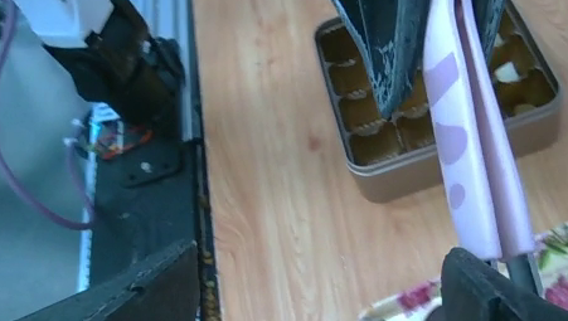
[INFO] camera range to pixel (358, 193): 49 centimetres
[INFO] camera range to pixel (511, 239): 13 centimetres
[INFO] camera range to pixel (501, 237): 13 centimetres
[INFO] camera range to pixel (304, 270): 47 centimetres
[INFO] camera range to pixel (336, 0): 20 centimetres
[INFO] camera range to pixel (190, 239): 53 centimetres
